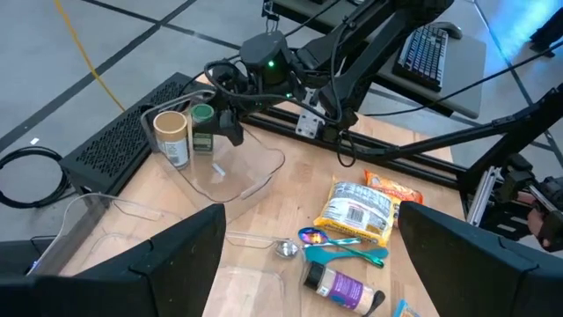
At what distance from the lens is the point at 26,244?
76.9cm

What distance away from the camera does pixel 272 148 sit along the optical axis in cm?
68.3

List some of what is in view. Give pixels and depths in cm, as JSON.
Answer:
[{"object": "green-lidded spice jar", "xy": [202, 141], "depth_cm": 58.9}, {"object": "tan-lidded spice jar", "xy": [171, 136], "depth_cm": 50.5}]

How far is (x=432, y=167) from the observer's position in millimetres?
734

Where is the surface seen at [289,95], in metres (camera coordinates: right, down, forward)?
(0.011, -0.118, 0.512)

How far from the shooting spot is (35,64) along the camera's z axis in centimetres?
191.0

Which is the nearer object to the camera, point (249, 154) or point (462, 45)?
point (249, 154)

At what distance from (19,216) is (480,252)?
1748 millimetres

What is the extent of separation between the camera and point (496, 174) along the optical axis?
63.3 cm

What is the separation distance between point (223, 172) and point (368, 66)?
1.208 feet

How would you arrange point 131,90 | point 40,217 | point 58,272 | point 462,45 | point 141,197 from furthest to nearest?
point 131,90, point 40,217, point 462,45, point 141,197, point 58,272

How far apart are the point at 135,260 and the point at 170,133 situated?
0.47 metres

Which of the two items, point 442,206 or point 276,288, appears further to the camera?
point 442,206

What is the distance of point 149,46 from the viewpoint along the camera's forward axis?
227.6 cm

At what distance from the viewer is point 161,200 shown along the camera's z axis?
543mm

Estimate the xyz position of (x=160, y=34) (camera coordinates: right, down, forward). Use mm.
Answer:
(-1045, -1074, 2399)

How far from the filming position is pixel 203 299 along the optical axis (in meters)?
0.09

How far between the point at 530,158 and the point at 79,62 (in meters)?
3.51
